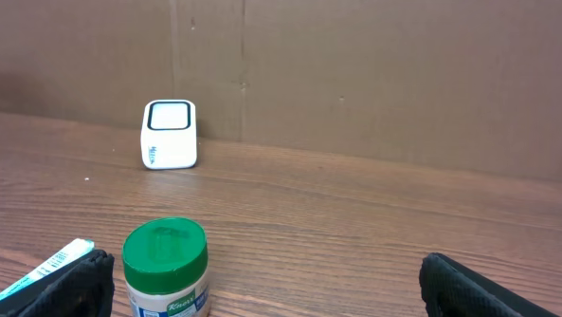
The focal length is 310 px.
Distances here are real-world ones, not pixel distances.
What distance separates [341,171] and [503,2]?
1.215 ft

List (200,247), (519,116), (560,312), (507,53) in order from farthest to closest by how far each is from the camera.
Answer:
1. (519,116)
2. (507,53)
3. (560,312)
4. (200,247)

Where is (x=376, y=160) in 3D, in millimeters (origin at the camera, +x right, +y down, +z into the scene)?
(193, 5, 625)

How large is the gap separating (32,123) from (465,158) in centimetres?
91.4

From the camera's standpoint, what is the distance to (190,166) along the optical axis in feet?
1.75

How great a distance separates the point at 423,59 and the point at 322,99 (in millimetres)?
187

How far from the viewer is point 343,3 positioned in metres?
0.52

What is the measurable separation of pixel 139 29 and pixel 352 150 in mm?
488

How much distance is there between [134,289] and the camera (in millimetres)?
230

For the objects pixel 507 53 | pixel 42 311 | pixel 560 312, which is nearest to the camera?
pixel 42 311

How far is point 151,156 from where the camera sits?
50.6 cm

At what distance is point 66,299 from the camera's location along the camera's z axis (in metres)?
0.07

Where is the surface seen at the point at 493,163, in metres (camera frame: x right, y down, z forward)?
(0.405, 0.010, 0.592)

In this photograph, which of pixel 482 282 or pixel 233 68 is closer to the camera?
pixel 482 282

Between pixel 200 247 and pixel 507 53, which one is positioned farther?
pixel 507 53

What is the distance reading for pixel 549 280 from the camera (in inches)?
14.18

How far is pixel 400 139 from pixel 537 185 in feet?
0.86

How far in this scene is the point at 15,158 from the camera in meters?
0.52

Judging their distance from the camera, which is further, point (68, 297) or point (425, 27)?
point (425, 27)

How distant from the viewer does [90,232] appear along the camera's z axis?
371mm

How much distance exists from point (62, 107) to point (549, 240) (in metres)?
0.95

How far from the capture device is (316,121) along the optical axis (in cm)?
61.4

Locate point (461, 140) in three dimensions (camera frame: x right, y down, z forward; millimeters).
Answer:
(339, -33, 584)
